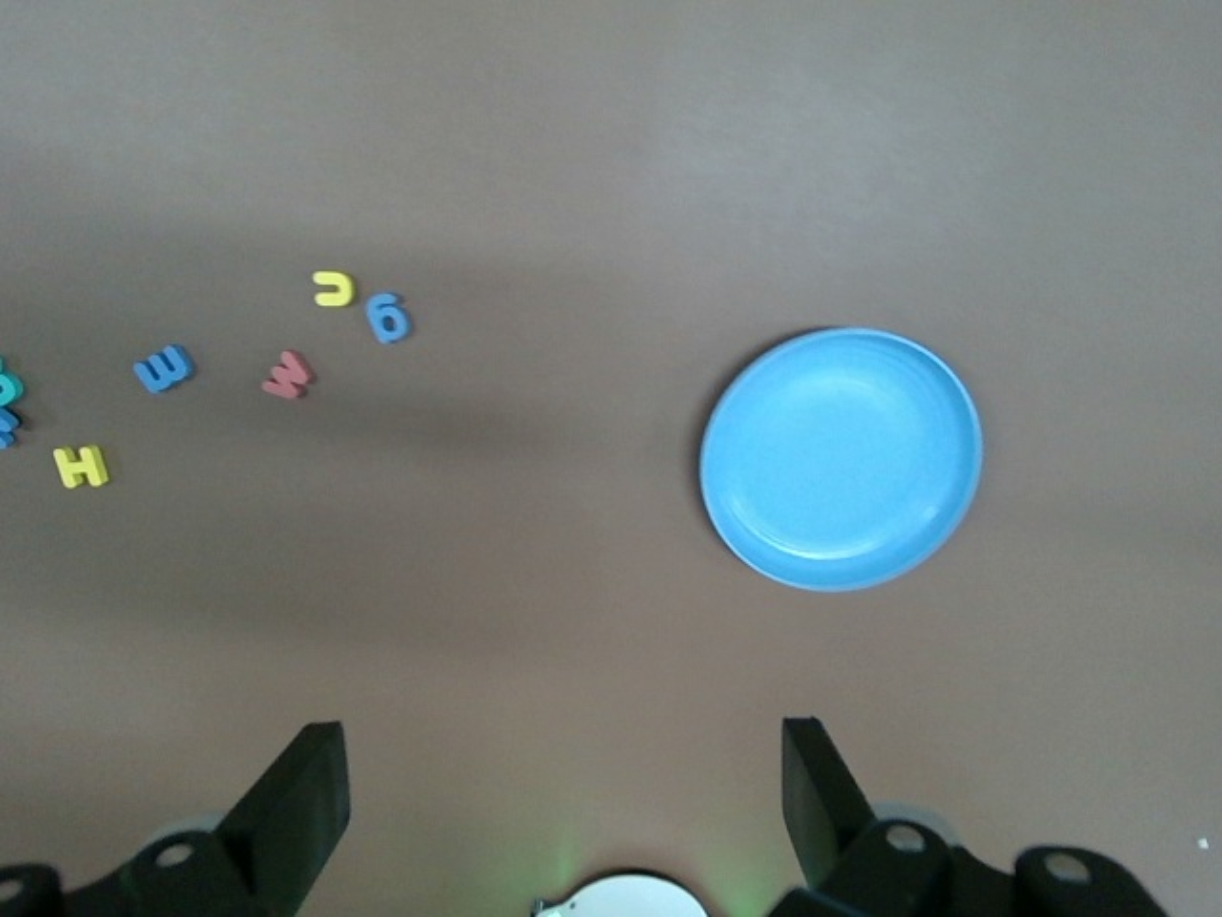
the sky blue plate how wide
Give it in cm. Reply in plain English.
The real-world width of the sky blue plate is close to 20.0cm.
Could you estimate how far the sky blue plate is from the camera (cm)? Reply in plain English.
The depth of the sky blue plate is 54.2cm.
